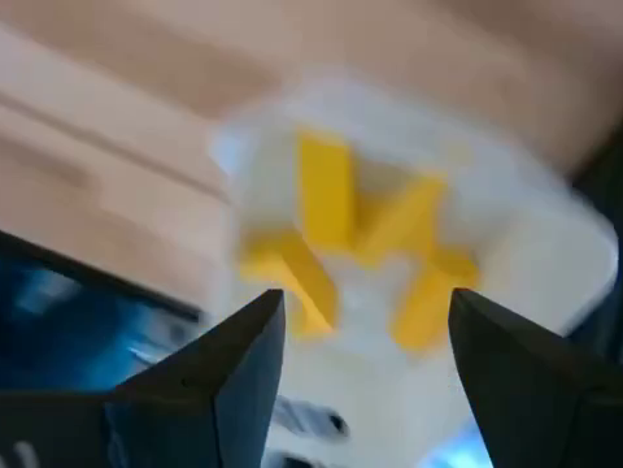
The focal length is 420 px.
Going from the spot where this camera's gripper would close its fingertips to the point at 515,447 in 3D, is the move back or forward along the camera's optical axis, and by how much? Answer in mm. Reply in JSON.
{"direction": "back", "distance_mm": 35}

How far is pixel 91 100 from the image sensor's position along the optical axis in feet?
0.710

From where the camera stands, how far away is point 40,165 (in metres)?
0.247

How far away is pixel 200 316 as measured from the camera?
1.011ft

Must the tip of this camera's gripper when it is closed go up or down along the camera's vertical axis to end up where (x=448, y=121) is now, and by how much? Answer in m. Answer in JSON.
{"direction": "up", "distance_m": 0.072}

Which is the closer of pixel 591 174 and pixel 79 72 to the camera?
pixel 591 174

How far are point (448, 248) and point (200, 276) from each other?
0.525 ft

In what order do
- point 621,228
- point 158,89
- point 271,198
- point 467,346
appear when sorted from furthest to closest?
point 271,198, point 158,89, point 621,228, point 467,346

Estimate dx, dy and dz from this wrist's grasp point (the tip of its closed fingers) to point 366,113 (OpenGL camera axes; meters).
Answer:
(0.012, 0.076, -0.089)

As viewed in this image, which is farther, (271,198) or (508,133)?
(271,198)

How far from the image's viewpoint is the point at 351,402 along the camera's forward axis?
0.257m

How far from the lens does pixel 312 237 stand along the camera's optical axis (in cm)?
23.8

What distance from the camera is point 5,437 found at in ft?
0.120

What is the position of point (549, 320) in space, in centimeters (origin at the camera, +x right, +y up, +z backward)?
(8.9, -3.2, -15.3)

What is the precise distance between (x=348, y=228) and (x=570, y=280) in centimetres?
11.4

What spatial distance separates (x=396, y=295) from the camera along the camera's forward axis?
0.243 metres

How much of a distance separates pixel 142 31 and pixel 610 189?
21.5 cm

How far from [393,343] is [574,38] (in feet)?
0.578

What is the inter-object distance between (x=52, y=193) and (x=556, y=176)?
0.925 feet

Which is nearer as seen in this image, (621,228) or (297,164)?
(621,228)

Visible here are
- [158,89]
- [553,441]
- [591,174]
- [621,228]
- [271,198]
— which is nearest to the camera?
[553,441]

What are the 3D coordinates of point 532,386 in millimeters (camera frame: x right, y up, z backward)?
(37, -25, -68)

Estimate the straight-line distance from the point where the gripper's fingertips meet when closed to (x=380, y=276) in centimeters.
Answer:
13.7

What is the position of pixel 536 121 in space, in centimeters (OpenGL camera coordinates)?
(10.4, 5.2, -18.9)

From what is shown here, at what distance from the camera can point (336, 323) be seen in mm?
257

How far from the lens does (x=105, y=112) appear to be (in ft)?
0.719

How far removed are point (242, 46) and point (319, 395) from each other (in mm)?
205
